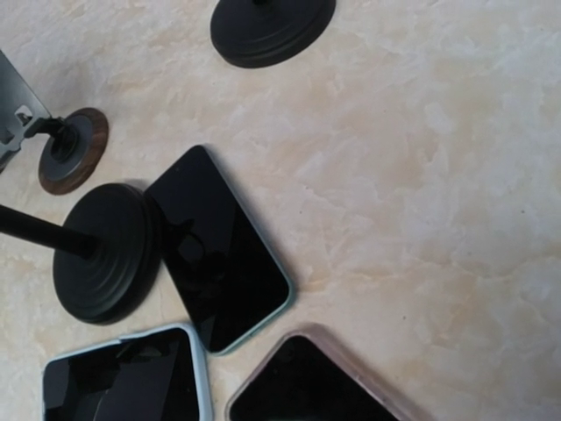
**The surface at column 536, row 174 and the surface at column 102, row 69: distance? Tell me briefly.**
My estimate is 41.7 cm.

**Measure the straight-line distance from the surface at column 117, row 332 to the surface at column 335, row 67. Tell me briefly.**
I get 25.3 cm.

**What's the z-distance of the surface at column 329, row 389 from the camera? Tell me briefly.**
Around 23.0 cm.

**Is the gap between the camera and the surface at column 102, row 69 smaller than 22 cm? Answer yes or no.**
No

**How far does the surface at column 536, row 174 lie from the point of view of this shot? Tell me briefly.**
23.3 cm or so.

